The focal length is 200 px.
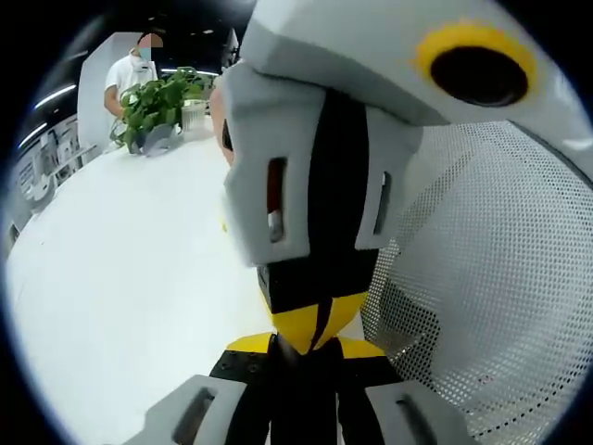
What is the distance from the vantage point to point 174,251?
0.541 feet

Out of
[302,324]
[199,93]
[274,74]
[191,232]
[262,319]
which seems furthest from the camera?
[199,93]

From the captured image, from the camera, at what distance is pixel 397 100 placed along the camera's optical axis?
4.7cm

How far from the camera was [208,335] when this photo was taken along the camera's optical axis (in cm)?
11.4

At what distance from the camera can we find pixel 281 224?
0.222 ft

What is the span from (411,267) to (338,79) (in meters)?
0.170

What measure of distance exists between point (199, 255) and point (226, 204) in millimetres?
140

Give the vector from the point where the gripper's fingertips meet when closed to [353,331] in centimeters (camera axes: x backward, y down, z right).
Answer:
(-0.9, 1.8, 3.8)

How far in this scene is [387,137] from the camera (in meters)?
0.065

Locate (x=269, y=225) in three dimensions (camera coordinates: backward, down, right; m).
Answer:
(-0.068, -0.005, -0.013)

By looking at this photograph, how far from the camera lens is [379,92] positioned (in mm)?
44

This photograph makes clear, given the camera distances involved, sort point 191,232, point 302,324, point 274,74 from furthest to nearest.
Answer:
point 191,232 → point 302,324 → point 274,74

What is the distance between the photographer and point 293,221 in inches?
2.59

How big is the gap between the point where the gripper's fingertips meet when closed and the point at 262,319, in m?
0.032

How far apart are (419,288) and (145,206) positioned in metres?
0.359

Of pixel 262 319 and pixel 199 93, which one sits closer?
pixel 262 319

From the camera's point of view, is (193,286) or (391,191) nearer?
(391,191)

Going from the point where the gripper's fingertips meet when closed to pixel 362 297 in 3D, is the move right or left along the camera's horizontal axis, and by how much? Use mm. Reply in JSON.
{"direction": "right", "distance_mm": 32}

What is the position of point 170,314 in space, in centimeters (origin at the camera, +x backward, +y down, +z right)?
(-11.7, 5.8, -10.6)

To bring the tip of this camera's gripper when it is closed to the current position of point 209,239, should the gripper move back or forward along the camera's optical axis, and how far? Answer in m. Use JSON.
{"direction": "forward", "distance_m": 0.062}

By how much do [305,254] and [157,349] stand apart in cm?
13.1

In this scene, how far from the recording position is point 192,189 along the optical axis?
0.260 metres

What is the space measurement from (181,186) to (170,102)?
427mm

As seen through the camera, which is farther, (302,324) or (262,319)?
(262,319)

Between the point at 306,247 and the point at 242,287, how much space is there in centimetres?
10.1

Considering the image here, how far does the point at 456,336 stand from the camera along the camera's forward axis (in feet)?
0.313

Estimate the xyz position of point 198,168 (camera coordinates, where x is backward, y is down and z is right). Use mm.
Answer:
(-325, -141, -213)
